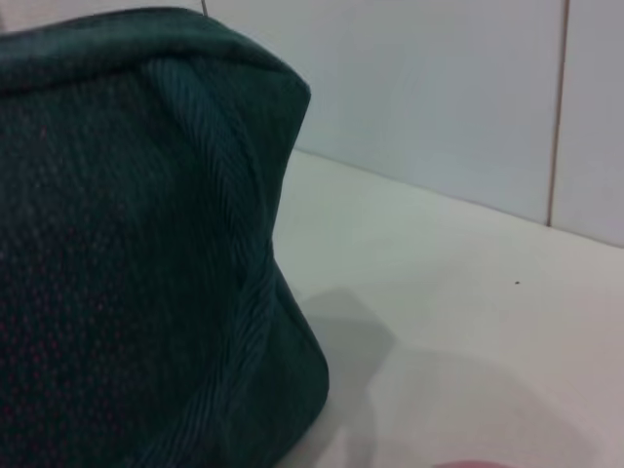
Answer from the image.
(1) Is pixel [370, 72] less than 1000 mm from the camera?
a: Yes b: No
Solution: a: Yes
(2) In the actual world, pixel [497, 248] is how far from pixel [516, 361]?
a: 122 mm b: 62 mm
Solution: a: 122 mm
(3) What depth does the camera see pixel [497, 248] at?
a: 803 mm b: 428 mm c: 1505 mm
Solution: b: 428 mm
